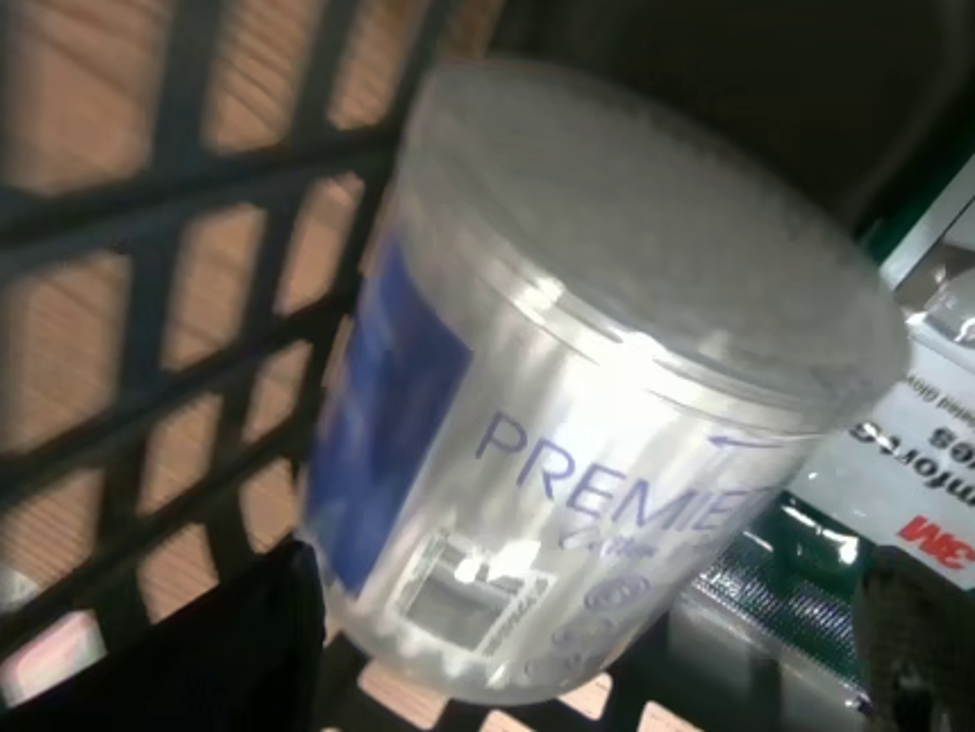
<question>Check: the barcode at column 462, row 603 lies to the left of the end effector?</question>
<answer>yes</answer>
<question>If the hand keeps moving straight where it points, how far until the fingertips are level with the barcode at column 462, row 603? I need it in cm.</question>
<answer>0.9 centimeters</answer>
